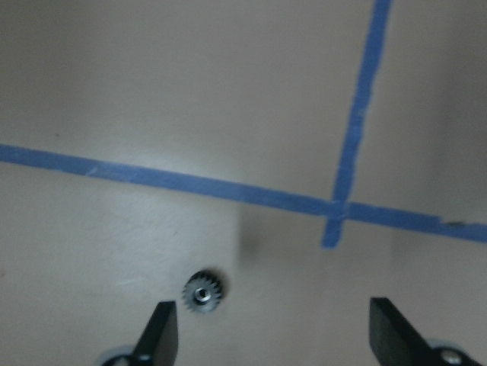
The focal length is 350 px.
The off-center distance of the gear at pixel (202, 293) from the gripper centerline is 1.4 in left.
